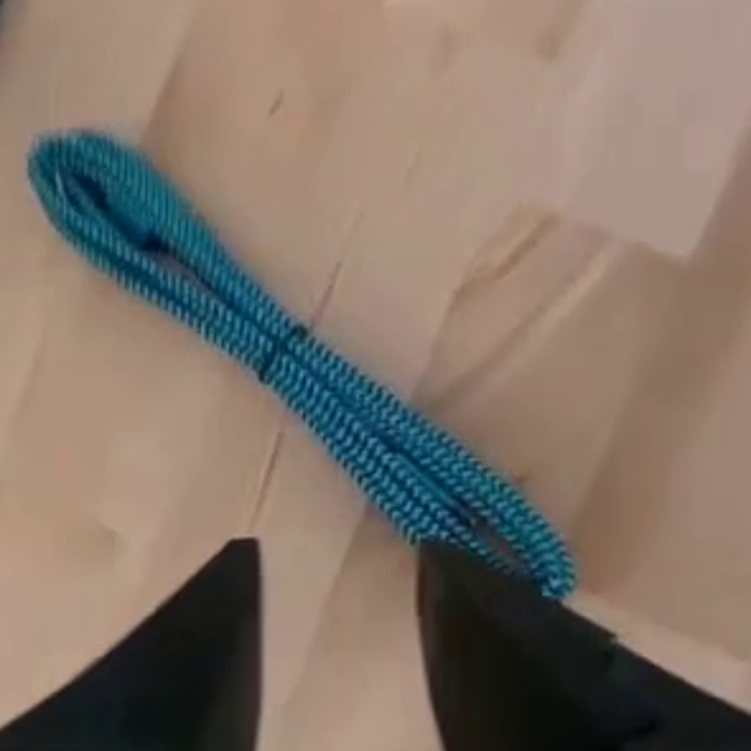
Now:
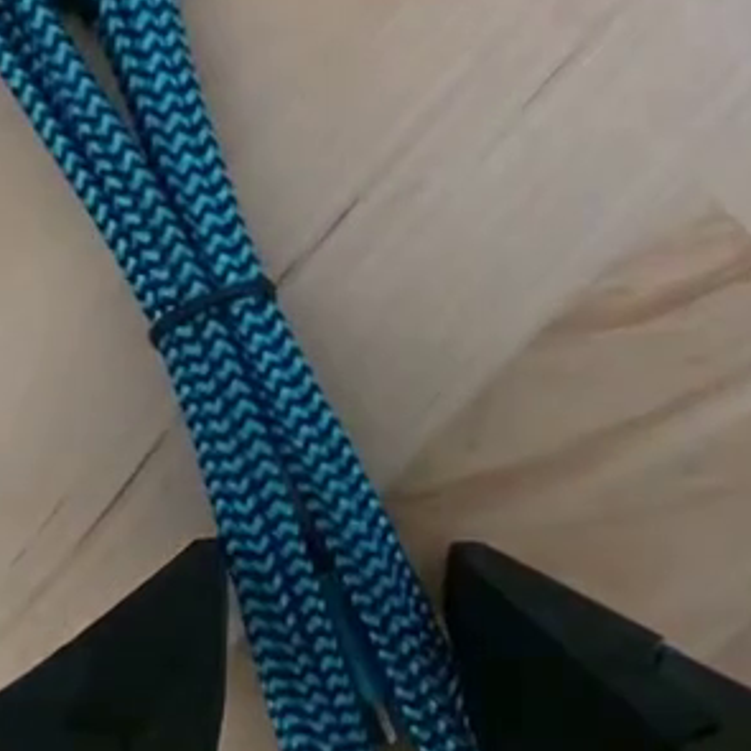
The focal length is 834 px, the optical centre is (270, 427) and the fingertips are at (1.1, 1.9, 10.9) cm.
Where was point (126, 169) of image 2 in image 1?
[212, 308]
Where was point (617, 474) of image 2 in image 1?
[520, 359]
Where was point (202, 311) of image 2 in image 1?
[276, 354]
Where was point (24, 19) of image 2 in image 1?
[137, 264]
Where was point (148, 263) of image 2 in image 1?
[242, 346]
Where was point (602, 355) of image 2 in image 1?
[489, 298]
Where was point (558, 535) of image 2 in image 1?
[501, 404]
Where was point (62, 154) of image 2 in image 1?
[181, 314]
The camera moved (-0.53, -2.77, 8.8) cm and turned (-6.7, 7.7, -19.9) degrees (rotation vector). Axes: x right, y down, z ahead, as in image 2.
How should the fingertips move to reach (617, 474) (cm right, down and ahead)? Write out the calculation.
Same point in image 1: (520, 359)
Lens distortion: small
With the camera's turn undone = (520, 359) rotated by (6.7, -7.7, 19.9) degrees = (430, 334)
Shift in x = 430 − 617 = -187 px
Pixels from centre = 430 − 270 = 160 px
Depth = (focal length × move right − pixels from centre × move ahead) / shift = (834 × (-0.53) − 160 × 8.8) / (-187) = (-442.02 − 1408) / (-187) = -1850.02 / (-187) = 9.9 cm
Right of the camera = (x − centre x) × depth / focal length = (617 − 270) × 9.9 / 834 = 4.1 cm
Down from the camera = (y − centre y) × depth / focal length = (474 − 427) × 9.9 / 834 = 0.6 cm
From the fingertips = (right, down, depth) − fingertips = (4.1, 0.6, 9.9) − (1.1, 1.9, 10.9) = (3.0, -1.3, -1.0) cm
Would the fingertips close on that exact spot? maybe
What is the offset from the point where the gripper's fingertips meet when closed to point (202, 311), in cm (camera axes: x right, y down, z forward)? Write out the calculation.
Same point in image 1: (276, 354)
Lens distortion: small
With the camera's turn undone = (276, 354) rotated by (6.7, -7.7, 19.9) degrees = (207, 242)
Shift in y = 242 − 311 = -69 px
Pixels from centre = 242 − 427 = -185 px
Depth = (focal length × move down − pixels from centre × move ahead) / shift = (834 × (-2.77) − (-185) × 8.8) / (-69) = (-2310.18 − (-1628)) / (-69) = -682.18 / (-69) = 9.9 cm
Right of the camera = (x − centre x) × depth / focal length = (202 − 270) × 9.9 / 834 = -0.8 cm
Down from the camera = (y − centre y) × depth / focal length = (311 − 427) × 9.9 / 834 = -1.4 cm
From the fingertips = (right, down, depth) − fingertips = (-0.8, -1.4, 9.9) − (1.1, 1.9, 10.9) = (-1.9, -3.3, -1.0) cm
Would the fingertips close on that exact spot? no
